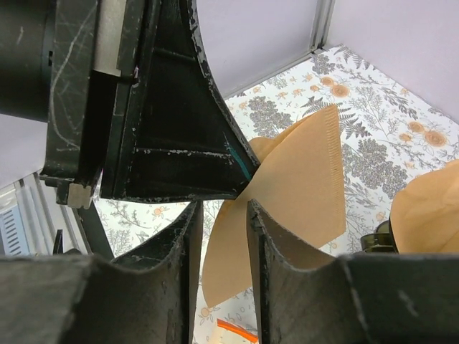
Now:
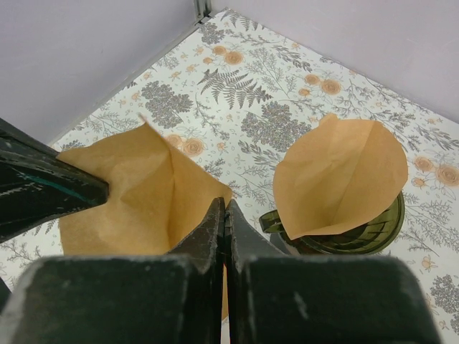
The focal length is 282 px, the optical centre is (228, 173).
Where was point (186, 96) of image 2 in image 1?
[288, 115]
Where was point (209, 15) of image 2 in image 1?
[323, 48]
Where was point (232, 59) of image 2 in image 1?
[337, 91]
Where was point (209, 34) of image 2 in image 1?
[320, 64]
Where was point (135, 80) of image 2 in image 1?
[245, 91]
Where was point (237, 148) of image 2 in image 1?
hidden
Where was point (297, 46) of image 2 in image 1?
[406, 92]
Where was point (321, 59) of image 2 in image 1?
[430, 109]
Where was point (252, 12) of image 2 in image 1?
[367, 53]
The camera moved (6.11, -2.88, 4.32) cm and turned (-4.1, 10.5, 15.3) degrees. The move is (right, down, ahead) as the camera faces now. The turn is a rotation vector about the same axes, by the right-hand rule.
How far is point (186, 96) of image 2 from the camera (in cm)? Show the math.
Same point in image 1: (288, 115)
Lens distortion: small
Corrected for the turn = (288, 115) rotated by (4.1, -10.5, -15.3) degrees = (217, 88)
Shift in x = 217 - 186 = 31 px
Pixels from centre = 217 - 228 = -11 px
Depth = (focal length * move right - pixels from centre * move ahead) / shift = (282 * 6.11 - (-11) * 4.32) / 31 = (1723.02 - (-47.52)) / 31 = 1770.54 / 31 = 57.1 cm
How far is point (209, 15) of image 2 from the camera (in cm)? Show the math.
Same point in image 1: (323, 48)
Lens distortion: small
Corrected for the turn = (323, 48) rotated by (4.1, -10.5, -15.3) degrees = (233, 14)
Shift in x = 233 - 209 = 24 px
Pixels from centre = 233 - 228 = 5 px
Depth = (focal length * move right - pixels from centre * move ahead) / shift = (282 * 6.11 - 5 * 4.32) / 24 = (1723.02 - 21.6) / 24 = 1701.42 / 24 = 70.9 cm
